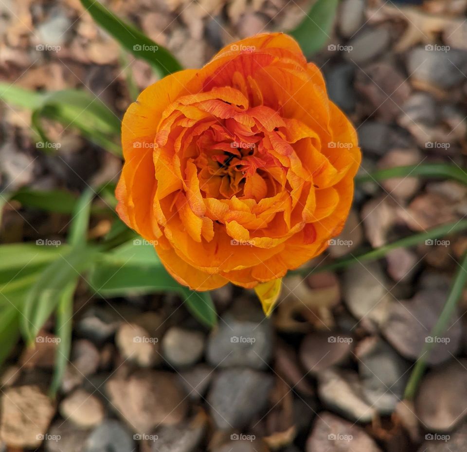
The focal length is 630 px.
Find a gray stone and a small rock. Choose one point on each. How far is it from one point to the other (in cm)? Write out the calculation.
Gray stone: at (419, 327), depth ~ 30.2 cm
Small rock: at (147, 399), depth ~ 29.8 cm
Difference in the image plane ~ 13.3 cm
Depth difference = 30.2 - 29.8 = 0.4 cm
Total distance = sqrt(difference in the image plane**2 + depth difference**2) = sqrt(13.3**2 + 0.4**2) = 13.3 cm
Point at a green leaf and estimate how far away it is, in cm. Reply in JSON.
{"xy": [62, 334], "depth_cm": 29.0}
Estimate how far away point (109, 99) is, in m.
0.340
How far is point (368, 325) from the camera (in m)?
0.311
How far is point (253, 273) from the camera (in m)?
0.235
